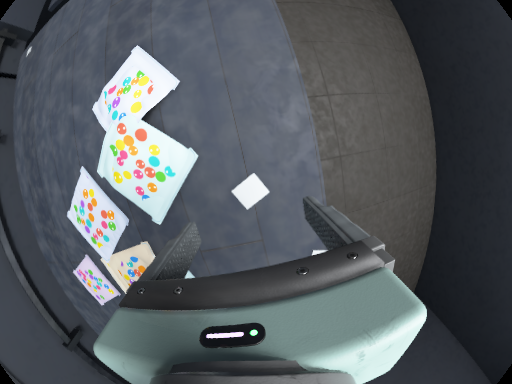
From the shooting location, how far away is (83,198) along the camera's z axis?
0.954 ft

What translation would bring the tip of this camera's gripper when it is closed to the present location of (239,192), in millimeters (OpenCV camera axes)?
(-21, -28, 119)

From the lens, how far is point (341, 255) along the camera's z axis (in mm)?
65

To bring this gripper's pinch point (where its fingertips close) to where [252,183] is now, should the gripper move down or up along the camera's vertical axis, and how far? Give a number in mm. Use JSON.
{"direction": "up", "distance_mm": 43}

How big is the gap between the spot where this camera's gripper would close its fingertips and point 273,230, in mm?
151

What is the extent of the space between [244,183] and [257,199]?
34 mm

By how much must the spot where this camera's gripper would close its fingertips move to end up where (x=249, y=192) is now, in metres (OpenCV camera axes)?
(-0.005, -0.028, 0.119)

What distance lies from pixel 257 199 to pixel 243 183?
1.39 inches

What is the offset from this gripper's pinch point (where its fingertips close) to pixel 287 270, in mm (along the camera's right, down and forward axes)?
(18, 1, -118)

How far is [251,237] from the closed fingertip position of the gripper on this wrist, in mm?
152

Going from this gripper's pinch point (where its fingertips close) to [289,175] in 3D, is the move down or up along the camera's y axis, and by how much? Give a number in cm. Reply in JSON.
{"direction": "up", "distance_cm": 5.6}

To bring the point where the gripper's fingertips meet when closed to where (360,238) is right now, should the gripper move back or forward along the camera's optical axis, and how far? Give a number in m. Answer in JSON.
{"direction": "back", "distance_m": 0.096}

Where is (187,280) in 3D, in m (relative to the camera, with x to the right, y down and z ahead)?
(-0.030, 0.038, 0.071)

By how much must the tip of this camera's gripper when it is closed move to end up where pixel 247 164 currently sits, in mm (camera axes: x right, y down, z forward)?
(-8, -73, 112)

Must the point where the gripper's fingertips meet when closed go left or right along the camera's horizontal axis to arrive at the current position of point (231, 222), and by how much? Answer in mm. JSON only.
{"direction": "left", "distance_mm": 37}

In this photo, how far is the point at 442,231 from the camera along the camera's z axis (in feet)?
3.673

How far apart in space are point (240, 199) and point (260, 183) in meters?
0.042

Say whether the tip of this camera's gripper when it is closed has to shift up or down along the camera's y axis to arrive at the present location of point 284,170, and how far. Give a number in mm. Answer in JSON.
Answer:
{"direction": "up", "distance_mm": 64}

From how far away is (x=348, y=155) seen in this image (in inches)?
43.04

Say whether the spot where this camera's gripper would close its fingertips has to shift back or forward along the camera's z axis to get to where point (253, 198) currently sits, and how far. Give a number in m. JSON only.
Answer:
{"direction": "forward", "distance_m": 0.122}
